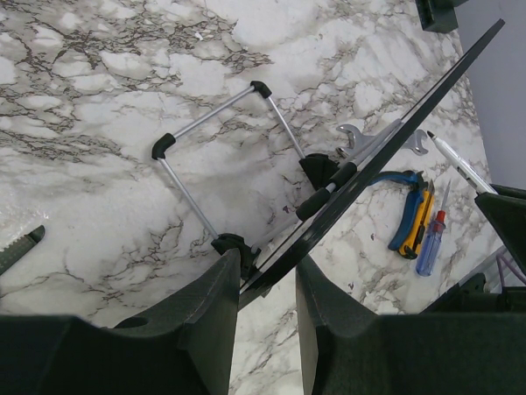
The screwdriver at <429, 253> on the left side of the tool?
A. Yes
B. No
B
left or right of the gripper, the white marker?
A. right
B. left
A
Range to the white marker?
A. 48in
B. 99in
C. 11in
D. 23in
C
Report the depth value at the screwdriver at <429, 253>.
A. 21in
B. 4in
C. 6in
D. 11in
A
